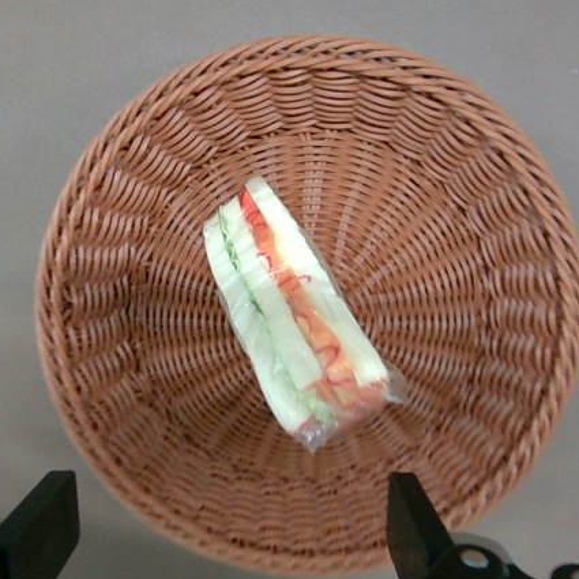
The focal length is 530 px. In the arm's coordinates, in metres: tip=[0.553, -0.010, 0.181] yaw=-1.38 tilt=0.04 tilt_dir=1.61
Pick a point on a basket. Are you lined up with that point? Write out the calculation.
Basket: at (433, 211)
Where the gripper would land: (265, 347)
Offset right in the image ≈ 0.101 m
Offset up in the image ≈ 0.084 m
Image right, in the arm's axes = (cos(yaw), sin(yaw)) = (cos(-1.38), sin(-1.38)) = (0.190, -0.982)
Image up, in the arm's axes = (-sin(yaw), cos(yaw)) = (0.982, 0.190)
Move = offset right * image right + offset up * image up = 0.101 * (0.190, -0.982) + 0.084 * (0.982, 0.190) = (0.102, -0.083) m
Goal = tip + move = (0.553, -0.010) + (0.102, -0.083) = (0.655, -0.093) m
Length of the move = sqrt(0.102^2 + (-0.083)^2) = 0.132 m
Lined up (within 0.02 m)? 0.132 >= 0.02, so no
